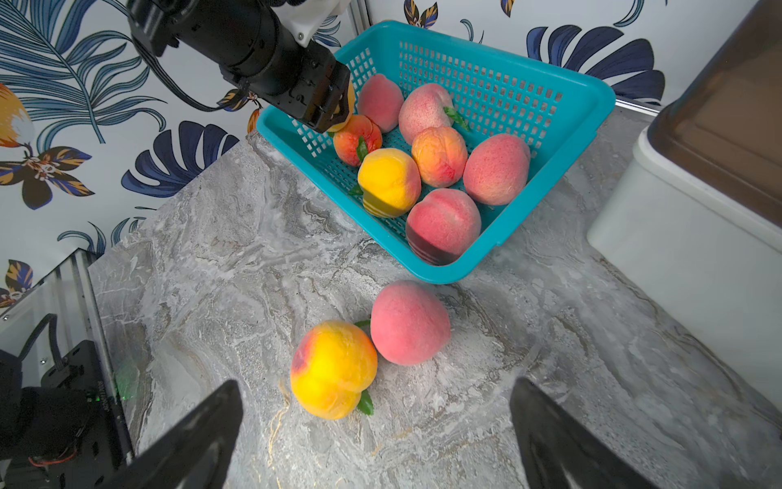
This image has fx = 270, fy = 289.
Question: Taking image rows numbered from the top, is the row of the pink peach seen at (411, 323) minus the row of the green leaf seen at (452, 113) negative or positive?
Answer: positive

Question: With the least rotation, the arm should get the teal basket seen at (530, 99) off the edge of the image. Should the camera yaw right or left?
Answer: left

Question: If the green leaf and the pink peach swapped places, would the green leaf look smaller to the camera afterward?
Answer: no

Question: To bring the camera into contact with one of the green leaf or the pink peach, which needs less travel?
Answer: the pink peach

